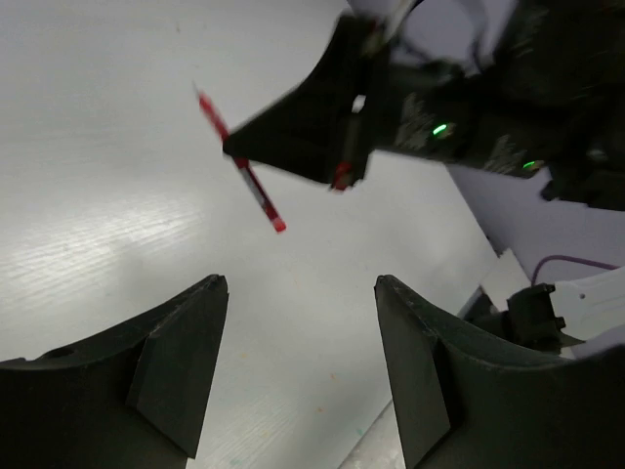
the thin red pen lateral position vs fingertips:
left 4.2 cm
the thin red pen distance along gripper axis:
12.9 cm
